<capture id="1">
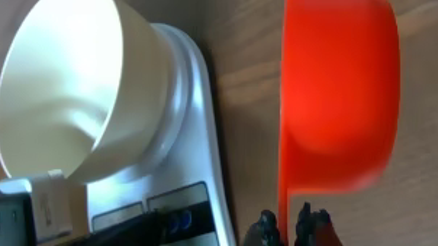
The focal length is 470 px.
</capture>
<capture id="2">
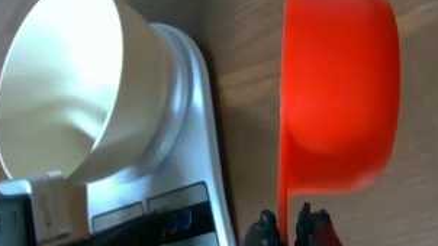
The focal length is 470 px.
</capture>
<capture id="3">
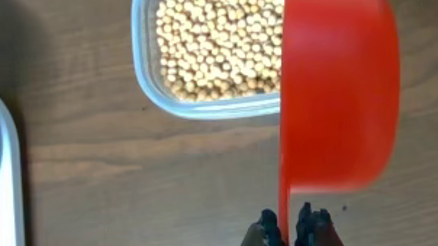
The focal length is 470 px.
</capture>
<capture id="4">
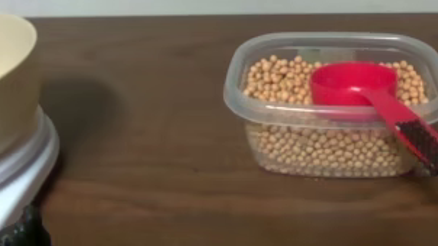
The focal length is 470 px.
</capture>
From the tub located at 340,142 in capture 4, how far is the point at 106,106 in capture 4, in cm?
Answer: 23.8
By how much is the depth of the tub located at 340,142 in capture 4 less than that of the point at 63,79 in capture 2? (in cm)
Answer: 13.3
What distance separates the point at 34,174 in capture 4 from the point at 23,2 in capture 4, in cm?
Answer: 37.3
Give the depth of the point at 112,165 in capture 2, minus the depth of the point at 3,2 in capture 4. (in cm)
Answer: -28.9
